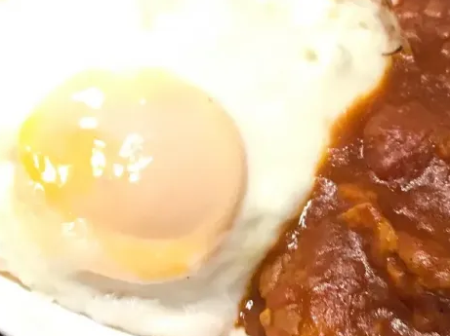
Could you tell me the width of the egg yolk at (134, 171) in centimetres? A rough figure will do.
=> 5cm.
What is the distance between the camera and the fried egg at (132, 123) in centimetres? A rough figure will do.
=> 28cm.
